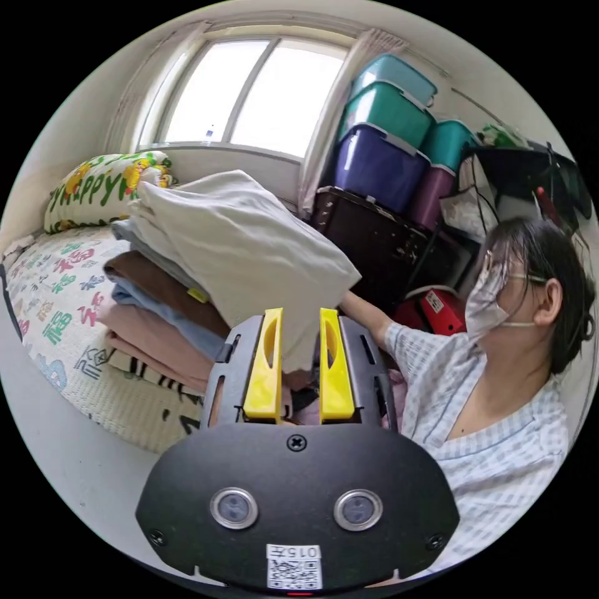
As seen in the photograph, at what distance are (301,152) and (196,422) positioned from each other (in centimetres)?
175.5

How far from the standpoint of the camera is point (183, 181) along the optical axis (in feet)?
3.412

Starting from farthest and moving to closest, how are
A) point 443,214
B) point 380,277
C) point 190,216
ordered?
point 380,277
point 443,214
point 190,216

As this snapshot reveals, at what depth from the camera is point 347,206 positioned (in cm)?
71.8

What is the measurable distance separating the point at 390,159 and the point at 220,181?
81.7 centimetres

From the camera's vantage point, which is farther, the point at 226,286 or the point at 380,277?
the point at 380,277

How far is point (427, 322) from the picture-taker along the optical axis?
28.22 inches

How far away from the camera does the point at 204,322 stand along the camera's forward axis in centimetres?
24.3

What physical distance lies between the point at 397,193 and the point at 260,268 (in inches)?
35.43

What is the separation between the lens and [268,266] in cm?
25.3

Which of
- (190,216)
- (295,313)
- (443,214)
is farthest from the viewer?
(443,214)

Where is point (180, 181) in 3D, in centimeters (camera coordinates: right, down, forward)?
(-100.4, -103.4, 103.0)

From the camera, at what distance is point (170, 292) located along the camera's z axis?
227mm

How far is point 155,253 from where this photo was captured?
0.205 m

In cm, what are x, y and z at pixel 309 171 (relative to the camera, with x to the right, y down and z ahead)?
(5.5, -91.6, 99.4)

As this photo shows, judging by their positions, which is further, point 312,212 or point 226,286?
point 312,212

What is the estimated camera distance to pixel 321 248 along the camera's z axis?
1.136ft

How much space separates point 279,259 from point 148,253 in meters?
0.212

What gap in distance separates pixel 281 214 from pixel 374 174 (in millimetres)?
715

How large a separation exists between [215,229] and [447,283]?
133.2 cm

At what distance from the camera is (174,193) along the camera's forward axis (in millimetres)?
198

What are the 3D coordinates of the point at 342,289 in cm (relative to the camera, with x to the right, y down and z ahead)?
(9.3, -3.6, 38.2)

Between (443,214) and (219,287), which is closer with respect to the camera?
(219,287)
